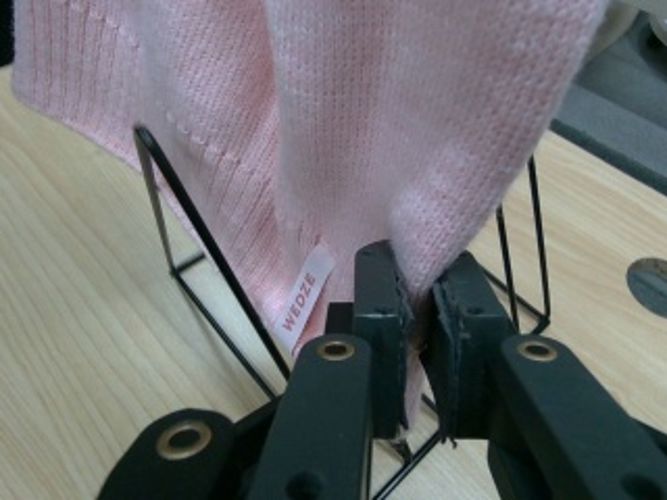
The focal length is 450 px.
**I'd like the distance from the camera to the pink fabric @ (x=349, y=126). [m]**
about 0.107 m

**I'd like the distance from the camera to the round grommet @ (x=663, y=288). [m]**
about 0.294 m

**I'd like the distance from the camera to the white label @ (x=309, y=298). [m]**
about 0.161 m

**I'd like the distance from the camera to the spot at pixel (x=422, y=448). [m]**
about 0.236 m

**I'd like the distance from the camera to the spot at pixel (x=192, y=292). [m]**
about 0.298 m

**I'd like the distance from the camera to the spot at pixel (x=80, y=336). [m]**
about 0.286 m

